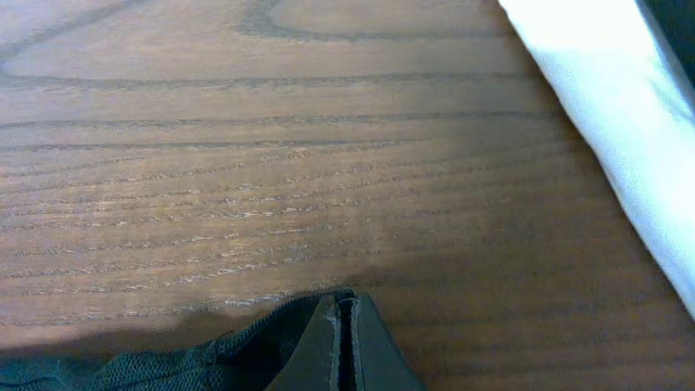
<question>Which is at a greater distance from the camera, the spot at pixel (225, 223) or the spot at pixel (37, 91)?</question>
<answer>spot at pixel (37, 91)</answer>
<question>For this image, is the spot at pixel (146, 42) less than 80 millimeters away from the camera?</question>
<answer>no</answer>
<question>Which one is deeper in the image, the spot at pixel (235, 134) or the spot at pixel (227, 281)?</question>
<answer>spot at pixel (235, 134)</answer>
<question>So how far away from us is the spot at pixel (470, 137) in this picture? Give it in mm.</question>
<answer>118</answer>
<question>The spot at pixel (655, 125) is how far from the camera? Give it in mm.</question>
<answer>104</answer>
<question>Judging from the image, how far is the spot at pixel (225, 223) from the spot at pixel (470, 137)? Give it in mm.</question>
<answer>87</answer>
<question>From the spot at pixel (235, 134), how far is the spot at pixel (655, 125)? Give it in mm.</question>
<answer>137</answer>
